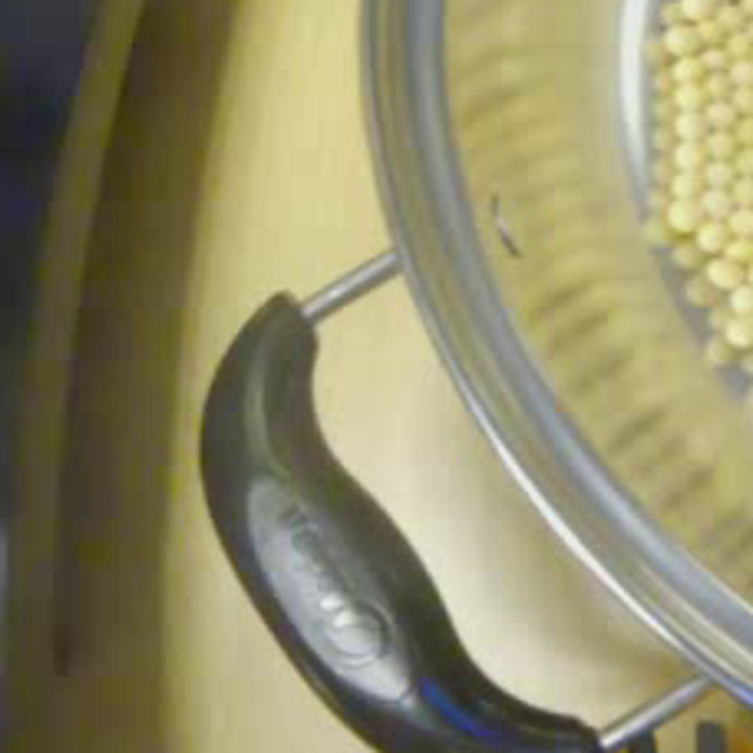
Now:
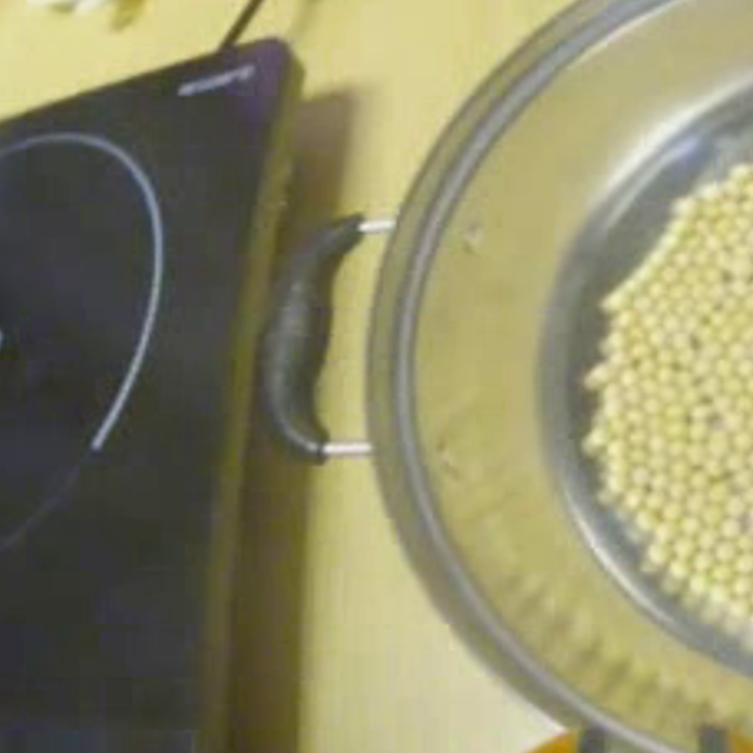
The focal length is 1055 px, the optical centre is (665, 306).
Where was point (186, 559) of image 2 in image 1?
[18, 236]
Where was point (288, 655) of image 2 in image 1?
[153, 403]
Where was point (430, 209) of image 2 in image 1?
out of view
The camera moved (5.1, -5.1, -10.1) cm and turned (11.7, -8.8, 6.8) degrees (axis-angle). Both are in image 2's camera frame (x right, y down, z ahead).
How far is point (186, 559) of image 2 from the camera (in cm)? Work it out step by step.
Same point in image 1: (18, 236)
Lens distortion: too large to triangulate
Depth ≈ 28.5 cm
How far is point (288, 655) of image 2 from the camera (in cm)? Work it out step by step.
Same point in image 1: (153, 403)
Lens distortion: too large to triangulate
Depth ≈ 31.8 cm
